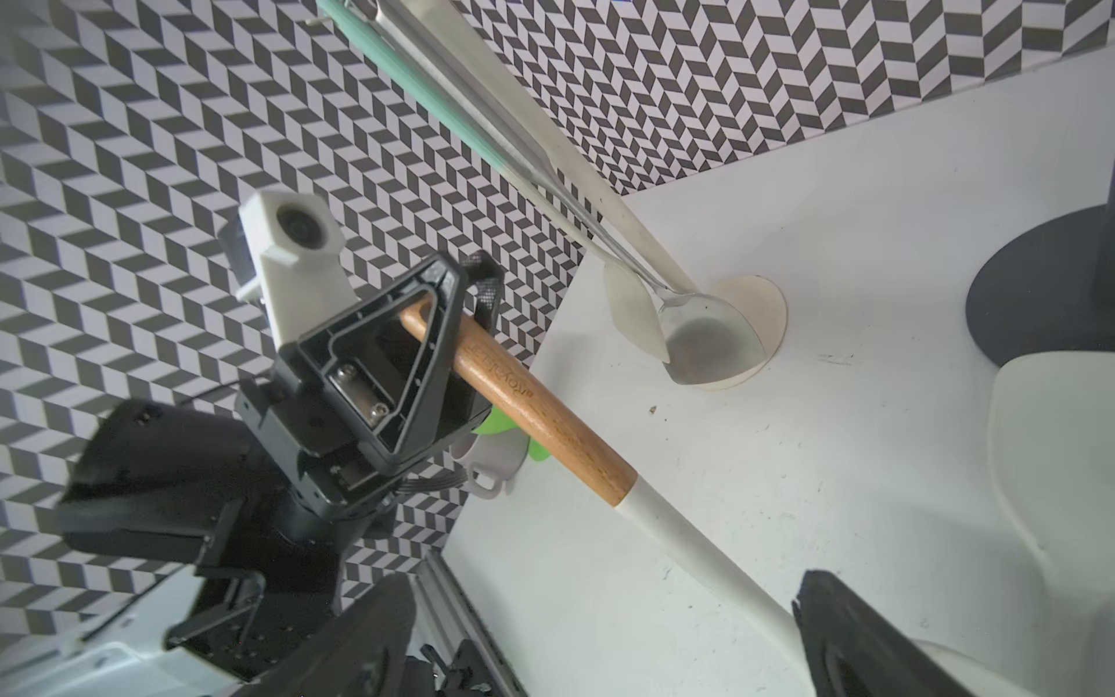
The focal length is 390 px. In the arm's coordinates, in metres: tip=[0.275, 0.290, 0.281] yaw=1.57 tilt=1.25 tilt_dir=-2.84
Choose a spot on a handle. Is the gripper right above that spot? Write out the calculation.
Handle: pixel (485, 364)
Where the gripper would land: (867, 652)
Error right in the picture ≈ -0.044 m
Error up in the picture ≈ 0.078 m
Picture right, in the arm's axes = (cos(yaw), sin(yaw)) = (cos(1.57), sin(1.57)) = (0.001, 1.000)
Picture up, in the arm's axes = (-sin(yaw), cos(yaw)) = (-1.000, 0.001)
Move = error right × picture right + error up × picture up = -0.044 × (0.001, 1.000) + 0.078 × (-1.000, 0.001) = (-0.078, -0.044) m
New position = tip + move = (0.275, 0.290) + (-0.078, -0.044) = (0.197, 0.246) m
Distance to move = √((-0.078)² + (-0.044)²) = 0.090 m
Lined up (within 0.02 m)? 0.090 ≥ 0.02, so no
